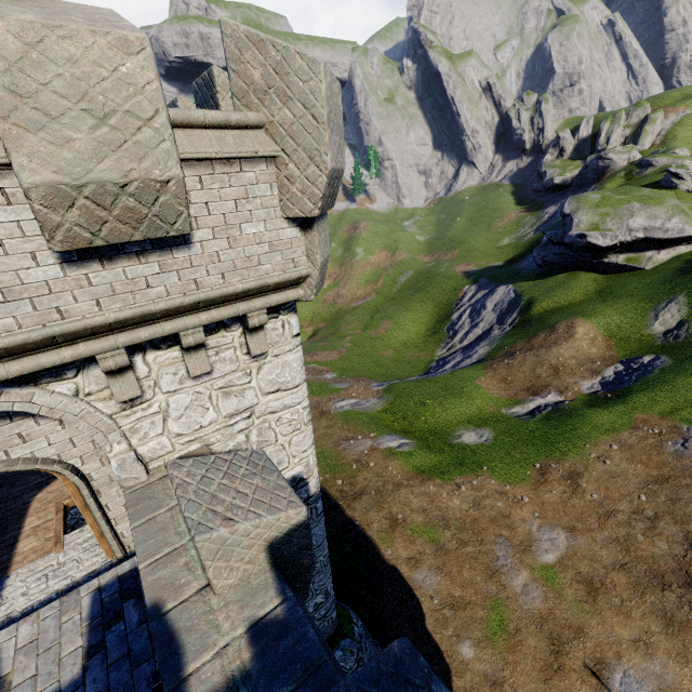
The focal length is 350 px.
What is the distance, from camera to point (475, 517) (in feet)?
57.1

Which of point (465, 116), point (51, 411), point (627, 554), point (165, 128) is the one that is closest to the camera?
point (165, 128)

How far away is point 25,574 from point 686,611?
20.5m

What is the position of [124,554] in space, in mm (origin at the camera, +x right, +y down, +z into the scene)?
(-4151, 3908, 6496)

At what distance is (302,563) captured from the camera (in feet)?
14.8

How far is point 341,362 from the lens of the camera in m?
41.6

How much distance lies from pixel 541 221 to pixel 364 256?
30401 millimetres

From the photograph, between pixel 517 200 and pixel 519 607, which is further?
pixel 517 200

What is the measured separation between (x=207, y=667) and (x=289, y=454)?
414 centimetres

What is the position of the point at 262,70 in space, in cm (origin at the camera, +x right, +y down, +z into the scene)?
(-104, -340, 428)

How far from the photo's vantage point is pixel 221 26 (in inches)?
163

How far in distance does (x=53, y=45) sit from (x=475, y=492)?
2117 centimetres

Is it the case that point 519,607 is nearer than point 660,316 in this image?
Yes

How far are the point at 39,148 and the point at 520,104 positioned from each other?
93.0m

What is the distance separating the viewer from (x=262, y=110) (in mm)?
4469

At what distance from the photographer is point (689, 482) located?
53.9ft

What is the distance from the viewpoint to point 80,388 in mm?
4652

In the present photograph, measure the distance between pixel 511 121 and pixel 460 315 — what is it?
177 feet

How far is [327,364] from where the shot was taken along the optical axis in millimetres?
40781

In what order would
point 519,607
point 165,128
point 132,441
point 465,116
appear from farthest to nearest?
point 465,116 → point 519,607 → point 132,441 → point 165,128

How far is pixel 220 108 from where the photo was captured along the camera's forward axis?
6.09 meters

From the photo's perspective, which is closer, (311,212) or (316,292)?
(311,212)

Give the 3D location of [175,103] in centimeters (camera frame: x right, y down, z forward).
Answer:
(-385, -549, 782)
